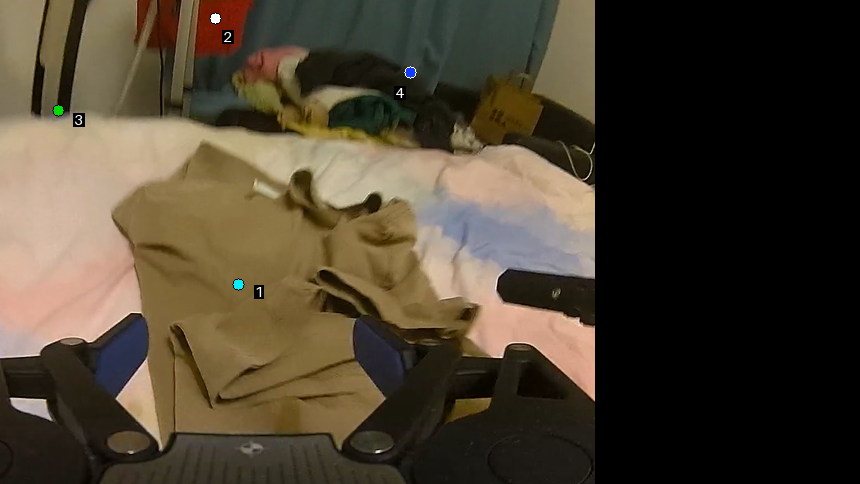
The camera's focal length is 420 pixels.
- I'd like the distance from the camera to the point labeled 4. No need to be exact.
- Approx. 132 cm.
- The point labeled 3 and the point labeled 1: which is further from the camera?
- The point labeled 3.
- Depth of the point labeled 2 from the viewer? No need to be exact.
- Approx. 110 cm.
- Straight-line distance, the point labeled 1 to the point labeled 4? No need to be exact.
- Approx. 124 cm.
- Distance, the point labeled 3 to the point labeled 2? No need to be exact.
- Approx. 54 cm.
